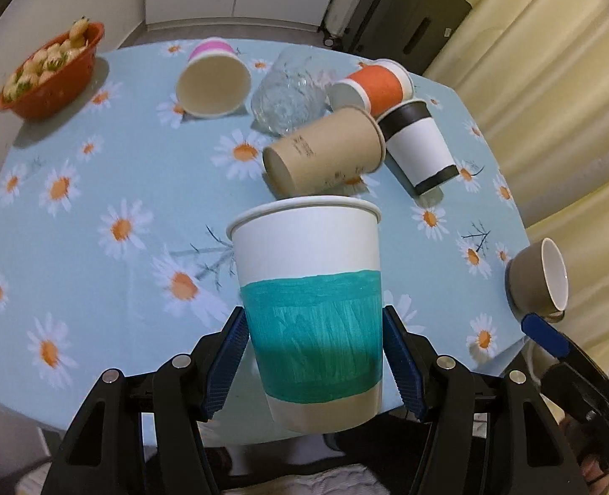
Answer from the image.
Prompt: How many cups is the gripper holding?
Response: One

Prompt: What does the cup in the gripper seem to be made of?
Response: Paper

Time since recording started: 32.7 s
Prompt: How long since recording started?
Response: It has been 32.7 s since recording started.

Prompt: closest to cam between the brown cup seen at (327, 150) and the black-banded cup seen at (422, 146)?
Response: The brown cup

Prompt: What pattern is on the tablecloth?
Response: White daisies

